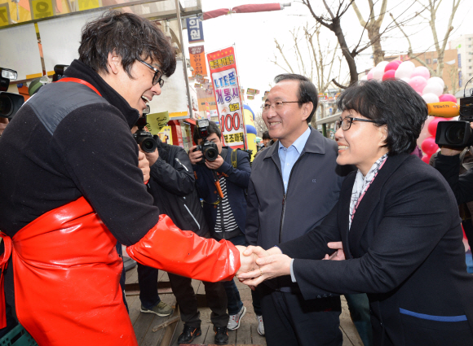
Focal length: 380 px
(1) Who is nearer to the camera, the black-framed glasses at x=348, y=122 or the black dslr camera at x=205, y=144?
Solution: black-framed glasses
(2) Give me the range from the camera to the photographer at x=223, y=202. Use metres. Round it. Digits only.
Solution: 2.5
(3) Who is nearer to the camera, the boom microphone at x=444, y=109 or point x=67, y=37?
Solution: boom microphone at x=444, y=109
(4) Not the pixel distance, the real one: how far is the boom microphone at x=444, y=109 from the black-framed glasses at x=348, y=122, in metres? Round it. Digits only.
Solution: 0.9
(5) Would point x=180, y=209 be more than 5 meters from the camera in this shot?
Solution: no
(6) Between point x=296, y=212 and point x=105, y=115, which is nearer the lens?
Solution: point x=105, y=115
